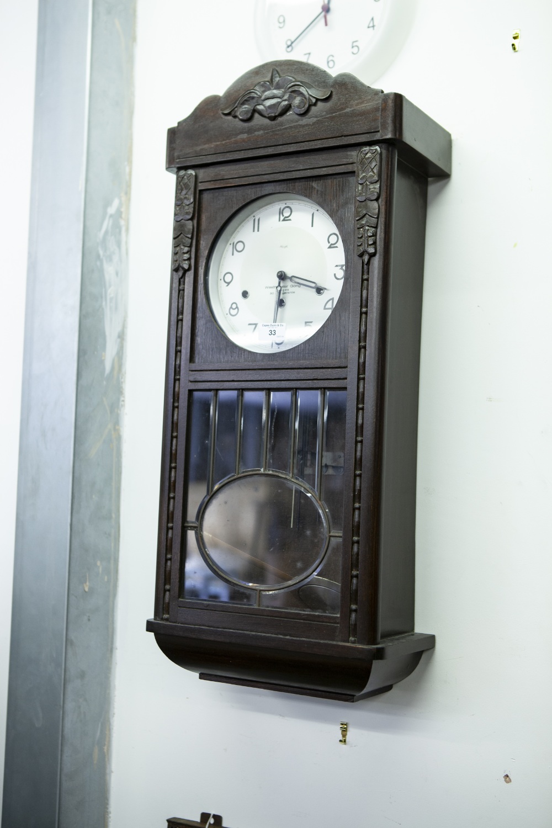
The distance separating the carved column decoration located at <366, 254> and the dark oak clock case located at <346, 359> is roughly 0.12 m.
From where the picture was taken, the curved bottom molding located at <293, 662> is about 1.43 m away.
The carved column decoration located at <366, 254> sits 1.42 m from the camera.
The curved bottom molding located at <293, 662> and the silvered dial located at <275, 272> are 0.45 m apart.
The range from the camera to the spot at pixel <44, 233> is 1.74 m.
